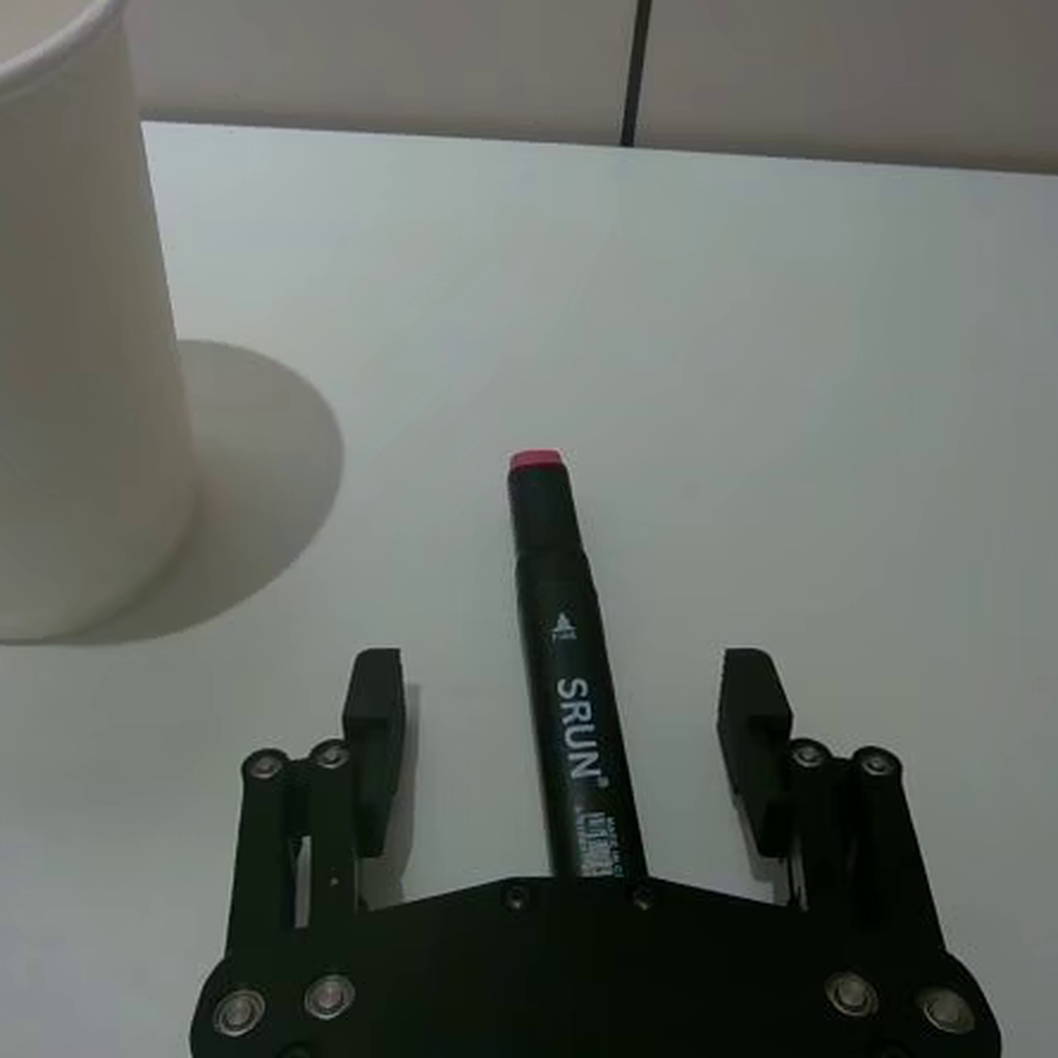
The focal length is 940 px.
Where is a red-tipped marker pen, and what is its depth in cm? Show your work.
Pixel: (582, 758)
Opposite edges: (530, 673), (607, 659)
Size in the image = √((607 − 530)² + (673 − 659)²) = 78 px
Actual size ≈ 1.4 cm
Depth = focal length × actual size ÷ size in the image = 940 × 1.4 ÷ 78 = 16.9 cm
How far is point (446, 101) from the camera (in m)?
0.324
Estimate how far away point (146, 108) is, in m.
0.334
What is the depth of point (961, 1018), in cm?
10.0
